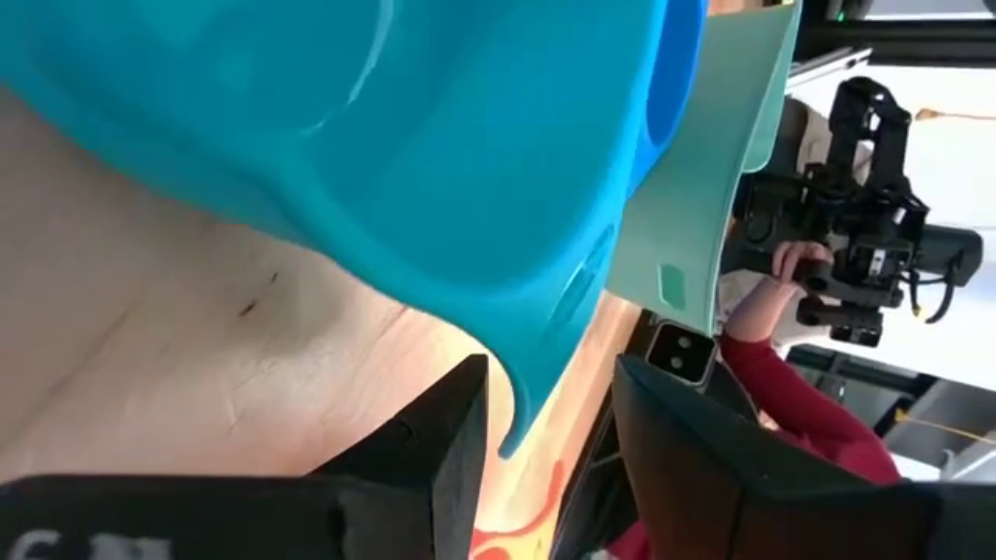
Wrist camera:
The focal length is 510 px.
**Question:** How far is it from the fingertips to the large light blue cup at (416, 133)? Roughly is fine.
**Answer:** Something like 6 cm.

